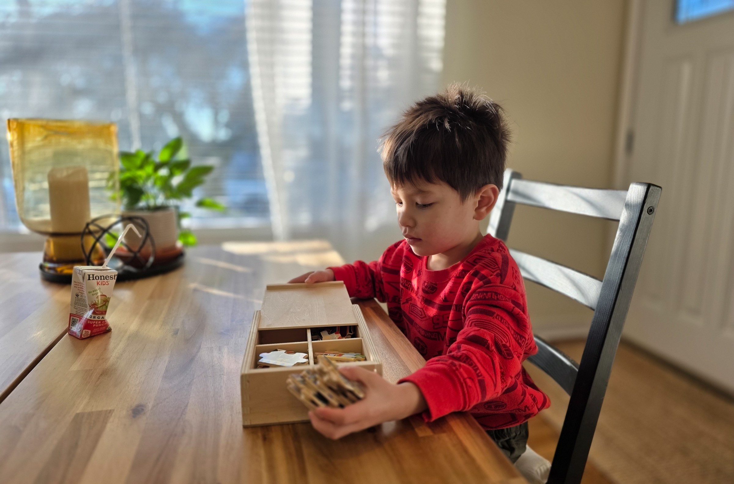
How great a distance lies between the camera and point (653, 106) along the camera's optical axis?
238 centimetres

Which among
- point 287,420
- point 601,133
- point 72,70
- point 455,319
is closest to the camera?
point 287,420

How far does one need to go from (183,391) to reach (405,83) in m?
1.78

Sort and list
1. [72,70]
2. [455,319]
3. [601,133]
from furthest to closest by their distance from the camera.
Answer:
[601,133] > [72,70] > [455,319]

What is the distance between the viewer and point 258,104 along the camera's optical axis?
208 centimetres

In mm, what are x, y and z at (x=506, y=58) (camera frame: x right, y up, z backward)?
(627, 824, -2311)

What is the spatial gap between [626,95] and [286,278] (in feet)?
6.69

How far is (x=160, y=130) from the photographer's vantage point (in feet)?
6.83

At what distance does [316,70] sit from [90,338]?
1541 mm

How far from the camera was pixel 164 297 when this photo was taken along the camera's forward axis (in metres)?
1.09

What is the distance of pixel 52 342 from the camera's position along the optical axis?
84 cm

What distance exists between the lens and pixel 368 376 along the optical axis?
0.57m

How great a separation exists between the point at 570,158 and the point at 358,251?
3.74ft

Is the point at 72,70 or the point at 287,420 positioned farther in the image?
the point at 72,70

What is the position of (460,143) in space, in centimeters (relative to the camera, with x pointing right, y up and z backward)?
(15, 16, -85)

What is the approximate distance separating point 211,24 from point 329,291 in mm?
1573

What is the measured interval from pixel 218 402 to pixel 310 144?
163cm

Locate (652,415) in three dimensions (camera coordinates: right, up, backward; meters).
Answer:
(1.08, -0.65, -1.94)

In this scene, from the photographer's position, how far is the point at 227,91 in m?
2.11

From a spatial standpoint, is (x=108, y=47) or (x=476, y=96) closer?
(x=476, y=96)

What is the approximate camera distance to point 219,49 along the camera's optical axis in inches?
81.4

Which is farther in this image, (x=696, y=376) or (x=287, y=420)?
(x=696, y=376)

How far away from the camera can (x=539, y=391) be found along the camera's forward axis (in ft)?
2.88
